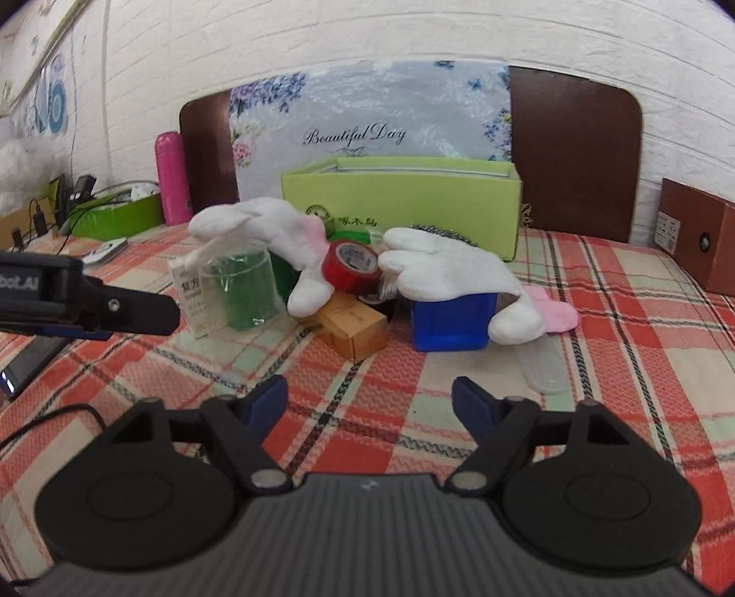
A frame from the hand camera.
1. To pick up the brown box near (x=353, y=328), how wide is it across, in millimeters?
50mm
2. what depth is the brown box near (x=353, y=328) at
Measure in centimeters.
21.9cm
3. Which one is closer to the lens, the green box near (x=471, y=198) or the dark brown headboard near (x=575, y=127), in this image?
The green box
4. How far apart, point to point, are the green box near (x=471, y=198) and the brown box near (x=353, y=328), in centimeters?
19.6cm
